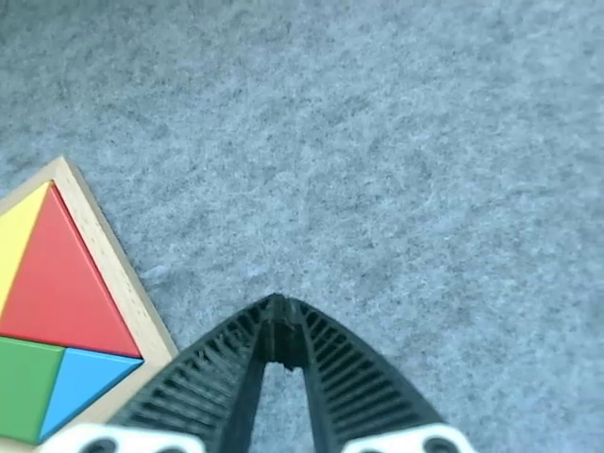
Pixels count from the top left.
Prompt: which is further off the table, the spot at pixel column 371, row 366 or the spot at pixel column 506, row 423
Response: It's the spot at pixel column 371, row 366.

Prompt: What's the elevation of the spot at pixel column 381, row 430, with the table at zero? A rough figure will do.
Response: Its height is 0.07 metres.

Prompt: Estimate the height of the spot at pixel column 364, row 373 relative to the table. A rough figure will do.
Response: It's 0.06 metres up.

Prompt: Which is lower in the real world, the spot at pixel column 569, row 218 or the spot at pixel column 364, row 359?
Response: It's the spot at pixel column 569, row 218.

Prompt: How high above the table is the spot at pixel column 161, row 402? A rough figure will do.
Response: It's 0.07 metres up.

